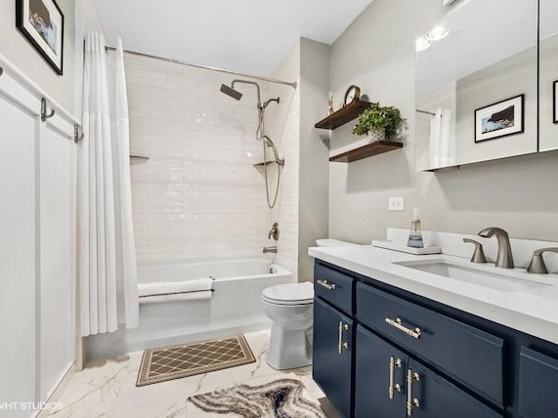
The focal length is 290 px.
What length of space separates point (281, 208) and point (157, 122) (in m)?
1.66

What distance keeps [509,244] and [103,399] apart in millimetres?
2247

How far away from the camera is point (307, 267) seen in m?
2.65

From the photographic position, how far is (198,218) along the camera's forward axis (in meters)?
3.34

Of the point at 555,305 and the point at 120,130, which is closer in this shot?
the point at 555,305

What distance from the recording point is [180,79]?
3.30 m

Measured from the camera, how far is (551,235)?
1.10 m

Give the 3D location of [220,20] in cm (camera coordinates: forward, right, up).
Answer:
(247, -49, 159)

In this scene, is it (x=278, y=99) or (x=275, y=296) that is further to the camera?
(x=278, y=99)

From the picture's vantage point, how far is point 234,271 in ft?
10.9

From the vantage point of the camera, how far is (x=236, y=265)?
3.32 m

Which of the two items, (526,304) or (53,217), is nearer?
(526,304)

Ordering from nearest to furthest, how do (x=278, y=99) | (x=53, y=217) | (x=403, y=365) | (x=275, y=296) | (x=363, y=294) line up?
1. (x=403, y=365)
2. (x=363, y=294)
3. (x=53, y=217)
4. (x=275, y=296)
5. (x=278, y=99)

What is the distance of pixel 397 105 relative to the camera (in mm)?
1921

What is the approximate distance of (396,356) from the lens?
39.9 inches

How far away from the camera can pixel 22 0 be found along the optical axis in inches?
49.0

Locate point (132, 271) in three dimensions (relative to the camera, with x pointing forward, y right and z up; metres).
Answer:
(2.16, -1.07, -0.46)

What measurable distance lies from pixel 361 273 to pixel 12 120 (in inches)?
61.4

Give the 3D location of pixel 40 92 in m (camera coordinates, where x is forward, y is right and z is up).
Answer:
(1.39, -1.10, 0.54)

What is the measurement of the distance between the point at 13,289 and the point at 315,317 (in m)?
1.38

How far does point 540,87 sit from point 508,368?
1.08 m

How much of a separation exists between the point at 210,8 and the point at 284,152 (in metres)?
1.34

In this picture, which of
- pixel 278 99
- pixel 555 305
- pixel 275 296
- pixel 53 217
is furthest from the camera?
pixel 278 99
